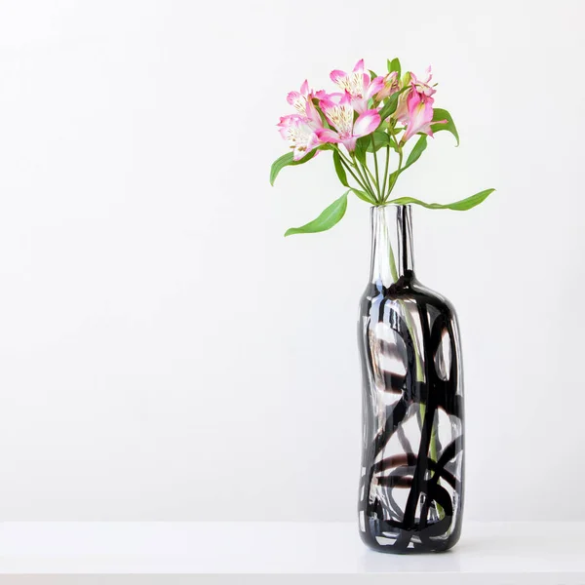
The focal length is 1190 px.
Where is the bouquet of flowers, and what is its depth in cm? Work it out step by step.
Pixel: (366, 135)
Endpoints: (274, 162), (453, 123)
Span in pixels = sqrt((453 - 274)^2 + (162 - 123)^2) = 183 px
True span ≈ 15.3 cm
Depth = focal length * true span / span in pixels = 1190 * 15.3 / 183 = 99.5 cm
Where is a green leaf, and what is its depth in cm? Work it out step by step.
Pixel: (448, 206)
Endpoints: (388, 202), (494, 190)
Span in pixels = sqrt((494 - 388)^2 + (202 - 190)^2) = 107 px
True span ≈ 9.1 cm
Depth = focal length * true span / span in pixels = 1190 * 9.1 / 107 = 101.2 cm
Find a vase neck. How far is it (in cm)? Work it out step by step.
Pixel: (391, 244)
Endpoints: (389, 286), (392, 205)
Span in pixels = sqrt((392 - 389)^2 + (286 - 205)^2) = 81 px
True span ≈ 6.8 cm
Depth = focal length * true span / span in pixels = 1190 * 6.8 / 81 = 99.9 cm
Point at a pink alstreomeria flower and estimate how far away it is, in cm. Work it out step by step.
Pixel: (417, 107)
Endpoints: (410, 137), (429, 66)
Span in pixels = sqrt((429 - 410)^2 + (137 - 66)^2) = 73 px
True span ≈ 6.1 cm
Depth = focal length * true span / span in pixels = 1190 * 6.1 / 73 = 99.4 cm
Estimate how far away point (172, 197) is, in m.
1.258
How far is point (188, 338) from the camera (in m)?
1.253
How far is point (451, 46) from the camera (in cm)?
124.7
